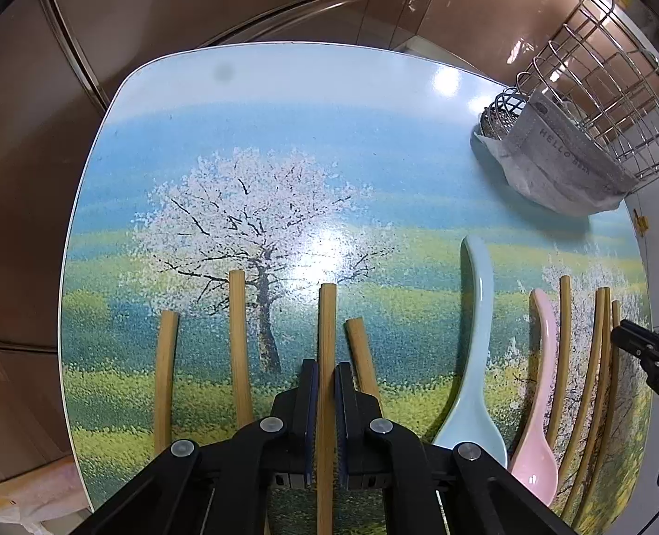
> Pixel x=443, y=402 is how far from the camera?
Approximately 0.130 m.
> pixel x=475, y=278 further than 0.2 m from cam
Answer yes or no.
No.
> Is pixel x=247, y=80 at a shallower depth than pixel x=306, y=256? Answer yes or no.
No.
